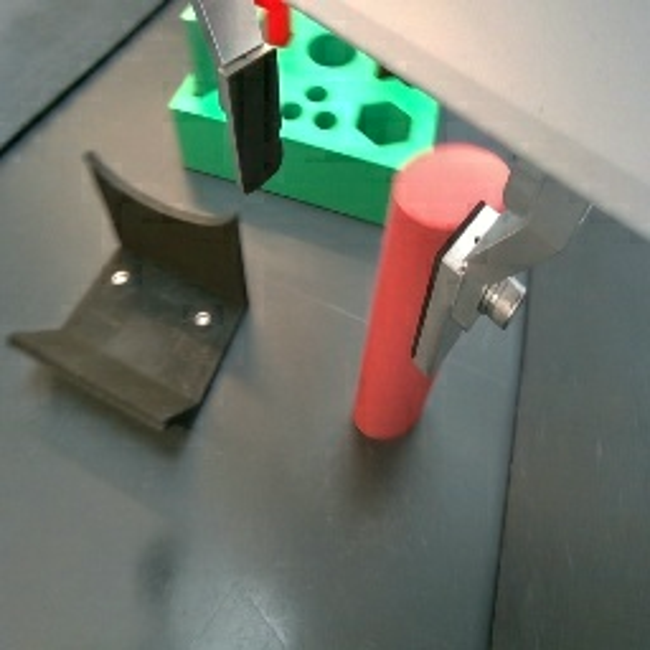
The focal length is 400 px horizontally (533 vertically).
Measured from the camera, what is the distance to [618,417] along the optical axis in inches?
8.91

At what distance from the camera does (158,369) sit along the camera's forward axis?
11.13 inches

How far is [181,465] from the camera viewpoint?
0.853 feet

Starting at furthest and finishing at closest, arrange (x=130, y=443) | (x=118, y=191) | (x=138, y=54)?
1. (x=138, y=54)
2. (x=118, y=191)
3. (x=130, y=443)

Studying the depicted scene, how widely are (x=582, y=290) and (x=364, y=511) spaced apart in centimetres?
20.0

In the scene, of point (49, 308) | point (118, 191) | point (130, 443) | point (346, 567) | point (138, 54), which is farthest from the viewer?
point (138, 54)

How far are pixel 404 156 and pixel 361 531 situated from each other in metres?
0.223

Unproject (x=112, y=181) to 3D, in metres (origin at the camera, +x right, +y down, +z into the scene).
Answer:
(-0.148, -0.078, 0.285)

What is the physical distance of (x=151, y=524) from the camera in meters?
0.243

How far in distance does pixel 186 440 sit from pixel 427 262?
0.188 meters

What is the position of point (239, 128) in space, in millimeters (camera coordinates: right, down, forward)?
(-29, -56, 149)

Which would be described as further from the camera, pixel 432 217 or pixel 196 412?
pixel 196 412

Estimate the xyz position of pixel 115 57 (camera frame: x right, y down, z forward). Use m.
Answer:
(-0.243, -0.242, 0.473)

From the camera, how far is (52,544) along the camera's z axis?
0.775 feet

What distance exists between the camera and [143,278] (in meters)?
0.318

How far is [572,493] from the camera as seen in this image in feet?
0.733

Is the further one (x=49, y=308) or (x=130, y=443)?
(x=49, y=308)

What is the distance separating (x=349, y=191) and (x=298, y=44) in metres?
0.144

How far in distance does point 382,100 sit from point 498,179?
229 mm

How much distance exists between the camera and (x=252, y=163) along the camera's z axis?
0.532ft

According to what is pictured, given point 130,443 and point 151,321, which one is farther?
point 151,321

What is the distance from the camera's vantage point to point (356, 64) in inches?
15.29

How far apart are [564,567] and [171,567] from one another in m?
0.220
